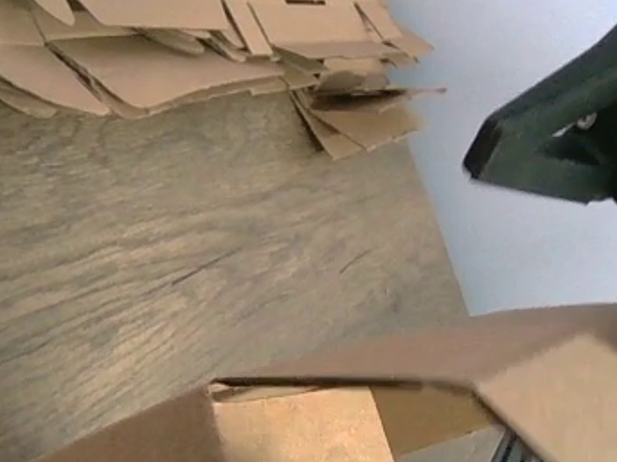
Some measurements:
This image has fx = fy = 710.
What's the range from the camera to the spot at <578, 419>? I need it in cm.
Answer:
10.7 centimeters
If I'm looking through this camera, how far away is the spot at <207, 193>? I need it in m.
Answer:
0.440 meters
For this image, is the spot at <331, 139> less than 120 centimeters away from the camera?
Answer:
yes
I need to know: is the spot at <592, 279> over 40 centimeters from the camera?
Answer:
yes
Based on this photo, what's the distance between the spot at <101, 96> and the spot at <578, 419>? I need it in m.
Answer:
0.300 meters
